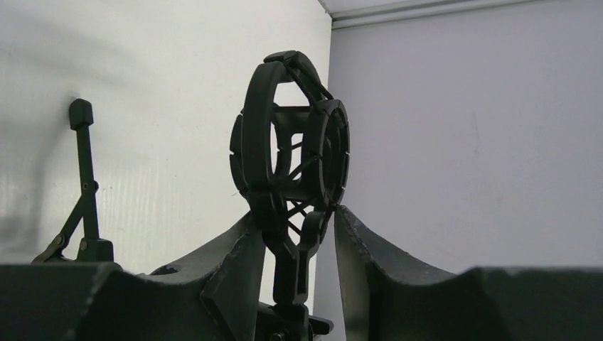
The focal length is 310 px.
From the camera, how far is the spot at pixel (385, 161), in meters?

Looks like 0.639 meters.

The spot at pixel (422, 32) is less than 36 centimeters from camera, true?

No.

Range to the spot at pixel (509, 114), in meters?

Close to 0.553 meters.

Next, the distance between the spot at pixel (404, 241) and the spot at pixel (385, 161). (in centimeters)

~16.8 centimeters

